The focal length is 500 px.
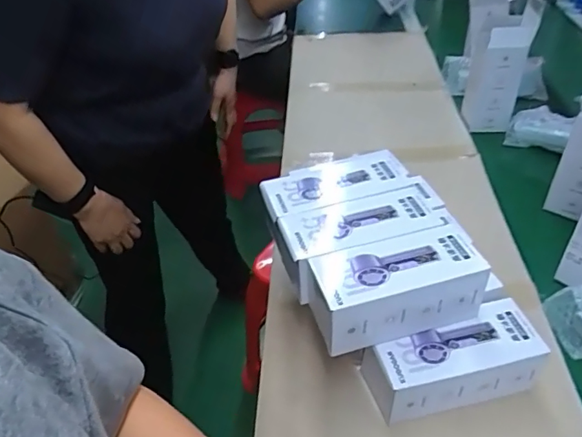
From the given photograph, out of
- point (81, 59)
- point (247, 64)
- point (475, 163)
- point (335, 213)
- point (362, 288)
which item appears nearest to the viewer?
point (362, 288)

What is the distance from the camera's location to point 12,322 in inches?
8.23

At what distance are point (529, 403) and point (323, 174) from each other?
0.331 metres

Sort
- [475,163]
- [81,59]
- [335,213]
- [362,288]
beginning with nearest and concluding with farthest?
1. [362,288]
2. [335,213]
3. [81,59]
4. [475,163]

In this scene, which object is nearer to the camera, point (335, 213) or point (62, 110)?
point (335, 213)

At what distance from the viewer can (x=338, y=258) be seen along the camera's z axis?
0.501 metres

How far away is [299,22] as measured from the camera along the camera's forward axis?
5.411 feet

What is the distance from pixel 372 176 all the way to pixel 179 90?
1.328 ft

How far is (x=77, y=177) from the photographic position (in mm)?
801

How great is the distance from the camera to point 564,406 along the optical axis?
507 millimetres

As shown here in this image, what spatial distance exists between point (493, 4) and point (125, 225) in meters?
0.893

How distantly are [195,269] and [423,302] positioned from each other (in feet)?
3.809

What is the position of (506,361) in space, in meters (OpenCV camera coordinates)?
(0.212, 0.141, 0.493)

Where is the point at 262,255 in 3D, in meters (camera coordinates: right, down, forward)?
(-0.065, 0.086, 1.151)

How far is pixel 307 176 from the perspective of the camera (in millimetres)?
605

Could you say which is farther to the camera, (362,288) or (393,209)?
(393,209)

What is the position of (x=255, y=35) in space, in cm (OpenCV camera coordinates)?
(-12.2, -63.1, 171.7)

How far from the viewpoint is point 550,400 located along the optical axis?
1.676 feet

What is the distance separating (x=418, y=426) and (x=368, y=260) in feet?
0.580

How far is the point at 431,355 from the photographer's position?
0.493 metres

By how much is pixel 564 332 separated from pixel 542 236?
50.9 centimetres

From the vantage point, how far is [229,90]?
110.1 cm

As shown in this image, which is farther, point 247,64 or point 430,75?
point 247,64
